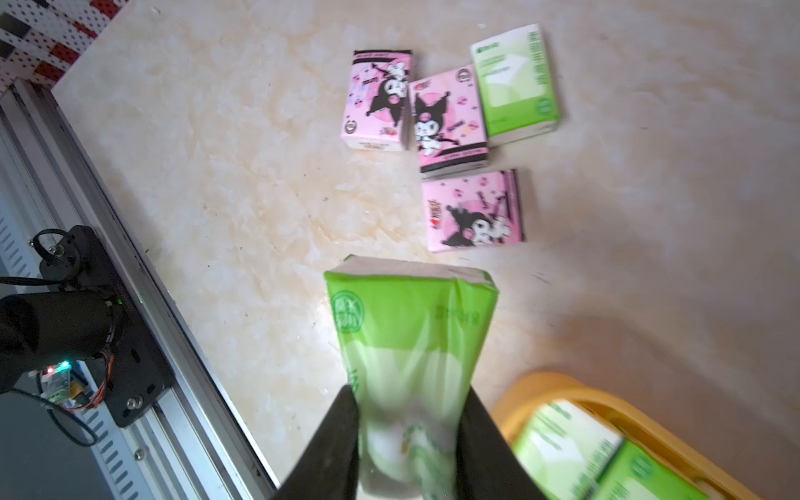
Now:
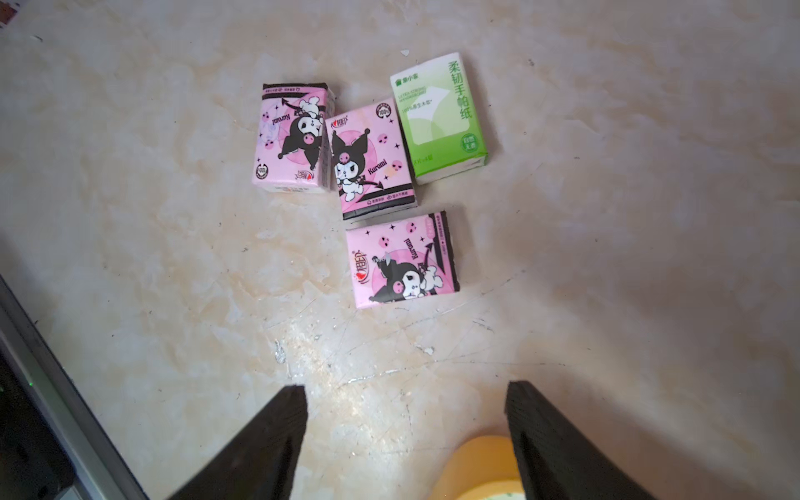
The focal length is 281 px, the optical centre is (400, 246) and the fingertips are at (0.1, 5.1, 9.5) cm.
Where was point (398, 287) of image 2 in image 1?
[468, 233]
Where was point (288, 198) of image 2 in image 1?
[367, 155]
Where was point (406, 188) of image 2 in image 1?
[480, 146]
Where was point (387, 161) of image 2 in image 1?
[464, 120]
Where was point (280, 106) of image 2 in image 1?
[370, 69]
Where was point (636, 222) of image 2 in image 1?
[703, 192]
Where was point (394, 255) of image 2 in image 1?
[466, 205]
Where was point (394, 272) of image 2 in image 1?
[466, 220]
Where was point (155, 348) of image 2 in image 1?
[244, 279]
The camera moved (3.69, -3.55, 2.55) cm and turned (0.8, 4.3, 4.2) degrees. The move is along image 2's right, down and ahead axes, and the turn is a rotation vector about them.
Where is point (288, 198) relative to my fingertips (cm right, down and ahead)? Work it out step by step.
In image 1: (367, 155)
Lens distortion: small
With the camera's turn undone = (367, 155) rotated by (-0.8, -4.3, -4.2) degrees = (339, 162)
Shift in x = 339 - 288 = 51 px
Pixels from centre = 339 - 400 = -61 px
Depth = (focal length * move right - pixels from centre * move ahead) / shift = (281 * 3.69 - (-61) * 2.55) / 51 = (1036.89 - (-155.55)) / 51 = 1192.44 / 51 = 23.4 cm
Right of the camera: about -9.4 cm
Down from the camera: about -3.8 cm
Offset = (right, down, depth) - fingertips = (-9.4, -3.8, 23.4) - (0.1, 5.1, 9.5) = (-9.5, -8.9, 13.9) cm
Would the fingertips close on that exact spot? no
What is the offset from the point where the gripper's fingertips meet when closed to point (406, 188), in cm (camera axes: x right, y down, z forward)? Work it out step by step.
In image 1: (480, 146)
Lens distortion: small
With the camera's turn undone = (480, 146) rotated by (-0.8, -4.3, -4.2) degrees = (450, 147)
Shift in x = 450 - 406 = 44 px
Pixels from centre = 450 - 400 = 50 px
Depth = (focal length * move right - pixels from centre * move ahead) / shift = (281 * 3.69 - 50 * 2.55) / 44 = (1036.89 - 127.5) / 44 = 909.39 / 44 = 20.7 cm
Right of the camera: about 0.4 cm
Down from the camera: about -4.0 cm
Offset = (right, down, depth) - fingertips = (0.4, -4.0, 20.7) - (0.1, 5.1, 9.5) = (0.3, -9.1, 11.2) cm
Would the fingertips close on that exact spot? no
